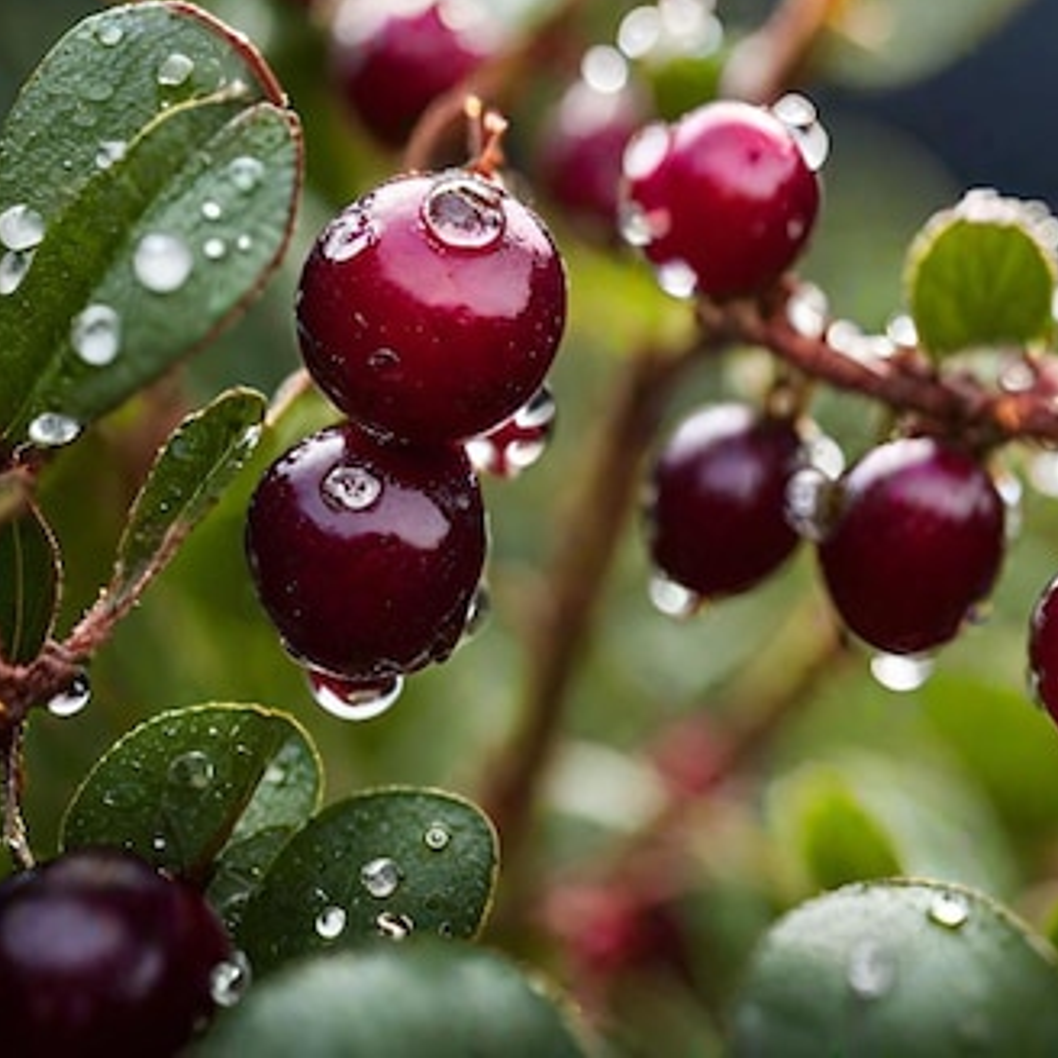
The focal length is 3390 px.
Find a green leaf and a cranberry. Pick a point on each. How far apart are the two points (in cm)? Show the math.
Green leaf: at (127, 214), depth ≈ 12.9 cm
Cranberry: at (433, 308), depth ≈ 13.2 cm
Gap across the image ≈ 1.2 cm
Depth gap = 13.2 − 12.9 = 0.3 cm
Distance = √(gap across the image² + depth gap²) = √(1.2² + 0.3²) = 1.2 cm
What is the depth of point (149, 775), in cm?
13.3
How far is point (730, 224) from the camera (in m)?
0.152
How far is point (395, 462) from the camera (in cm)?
13.6
